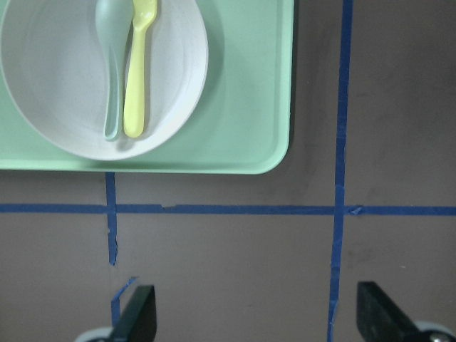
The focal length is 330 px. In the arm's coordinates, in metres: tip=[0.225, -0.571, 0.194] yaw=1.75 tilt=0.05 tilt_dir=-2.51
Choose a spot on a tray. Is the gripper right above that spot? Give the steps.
Tray: at (236, 132)
Going straight down, the gripper lands at: (246, 214)
Error right in the image ~ -0.008 m
Error up in the image ~ 0.088 m
Image right, in the arm's axes = (cos(yaw), sin(yaw)) = (cos(1.75), sin(1.75)) = (-0.178, 0.984)
Image up, in the arm's axes = (-sin(yaw), cos(yaw)) = (-0.984, -0.178)
Move = error right * image right + error up * image up = -0.008 * (-0.178, 0.984) + 0.088 * (-0.984, -0.178) = (-0.085, -0.024) m
Goal = tip + move = (0.225, -0.571) + (-0.085, -0.024) = (0.140, -0.595) m
Distance to move = sqrt((-0.085)**2 + (-0.024)**2) = 0.088 m
Lined up (within 0.02 m)? 0.088 >= 0.02, so no
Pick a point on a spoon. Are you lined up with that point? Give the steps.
Spoon: at (112, 13)
Going straight down, the gripper lands at: (246, 214)
Error right in the image ~ -0.123 m
Error up in the image ~ 0.201 m
Image right, in the arm's axes = (cos(yaw), sin(yaw)) = (cos(1.75), sin(1.75)) = (-0.178, 0.984)
Image up, in the arm's axes = (-sin(yaw), cos(yaw)) = (-0.984, -0.178)
Move = error right * image right + error up * image up = -0.123 * (-0.178, 0.984) + 0.201 * (-0.984, -0.178) = (-0.176, -0.157) m
Goal = tip + move = (0.225, -0.571) + (-0.176, -0.157) = (0.049, -0.728) m
Distance to move = sqrt((-0.176)**2 + (-0.157)**2) = 0.236 m
Lined up (within 0.02 m)? 0.236 >= 0.02, so no
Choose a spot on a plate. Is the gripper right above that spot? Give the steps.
Plate: at (51, 56)
Going straight down, the gripper lands at: (246, 214)
Error right in the image ~ -0.193 m
Error up in the image ~ 0.167 m
Image right, in the arm's axes = (cos(yaw), sin(yaw)) = (cos(1.75), sin(1.75)) = (-0.178, 0.984)
Image up, in the arm's axes = (-sin(yaw), cos(yaw)) = (-0.984, -0.178)
Move = error right * image right + error up * image up = -0.193 * (-0.178, 0.984) + 0.167 * (-0.984, -0.178) = (-0.130, -0.220) m
Goal = tip + move = (0.225, -0.571) + (-0.130, -0.220) = (0.095, -0.791) m
Distance to move = sqrt((-0.130)**2 + (-0.220)**2) = 0.256 m
Lined up (within 0.02 m)? 0.256 >= 0.02, so no
